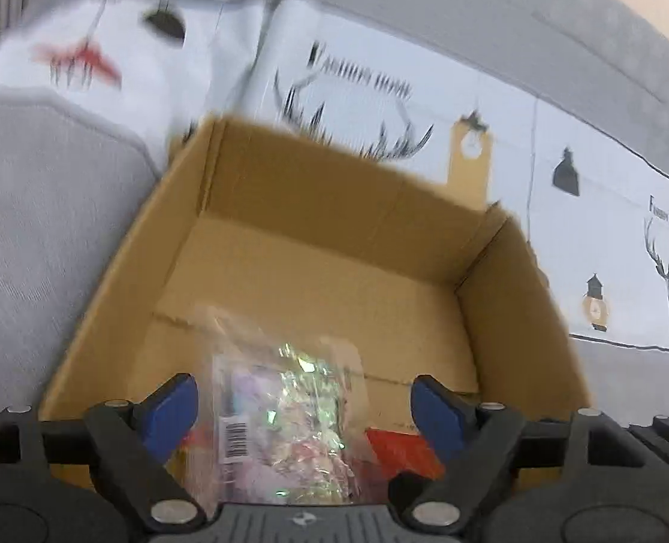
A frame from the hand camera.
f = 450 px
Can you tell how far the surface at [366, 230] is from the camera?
40.6 centimetres.
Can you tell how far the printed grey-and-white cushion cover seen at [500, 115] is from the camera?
53.3 centimetres.
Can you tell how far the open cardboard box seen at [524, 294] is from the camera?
34.7 centimetres.
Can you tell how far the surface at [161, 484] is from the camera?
6.5 centimetres.
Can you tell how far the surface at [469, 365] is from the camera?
37.8 centimetres.
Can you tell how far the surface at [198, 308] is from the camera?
32.1 centimetres.
